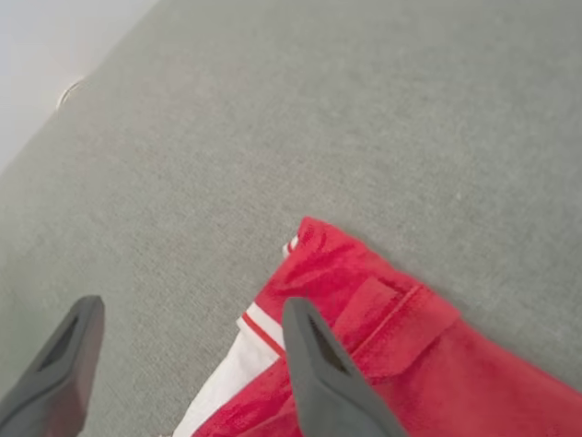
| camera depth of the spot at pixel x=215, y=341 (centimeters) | 25.3 |
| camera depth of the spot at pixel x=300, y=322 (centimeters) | 9.8 |
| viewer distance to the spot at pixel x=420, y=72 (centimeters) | 31.3 |
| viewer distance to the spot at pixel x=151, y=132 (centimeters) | 36.7 |
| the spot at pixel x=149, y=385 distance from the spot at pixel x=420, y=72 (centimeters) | 25.6 |
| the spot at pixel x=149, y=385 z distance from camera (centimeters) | 25.5 |
